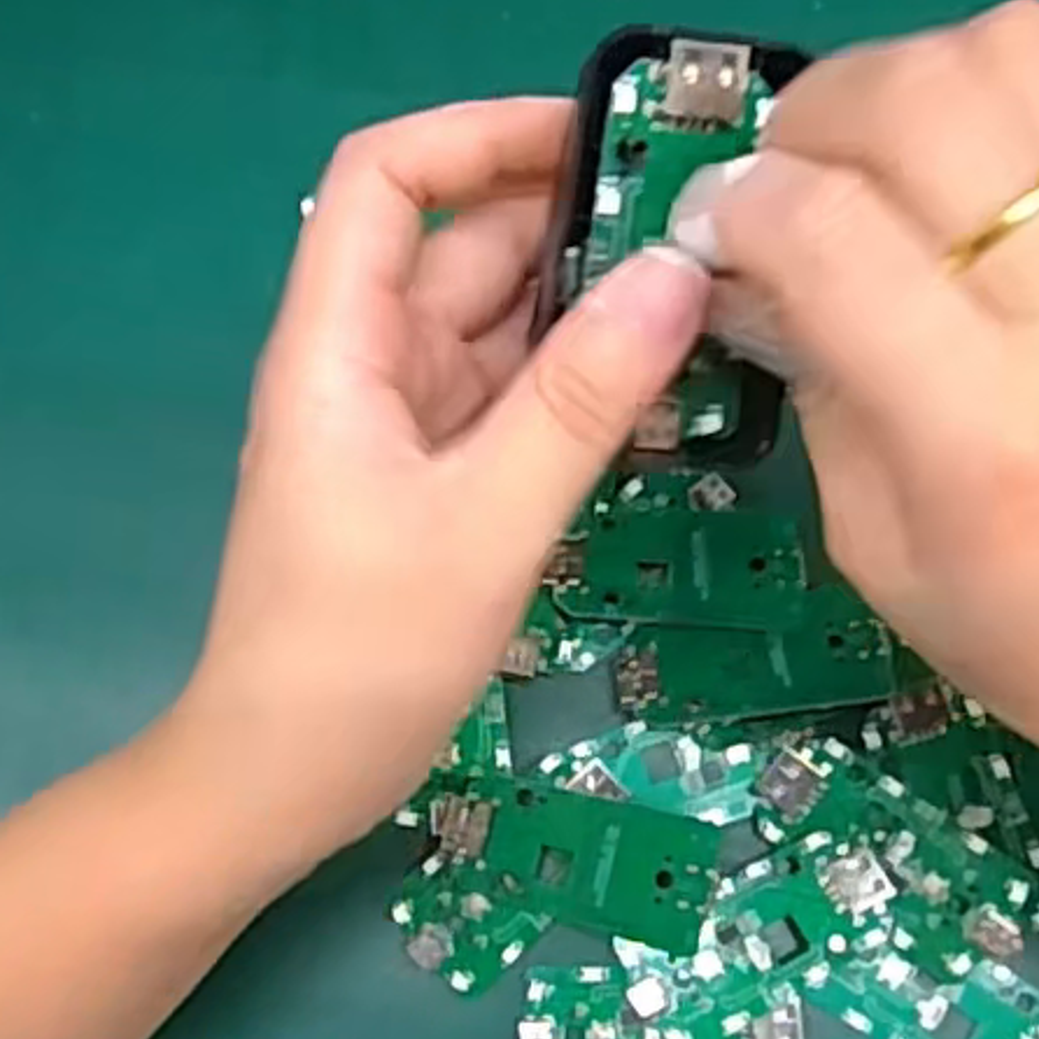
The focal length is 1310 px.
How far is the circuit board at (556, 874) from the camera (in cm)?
30.9
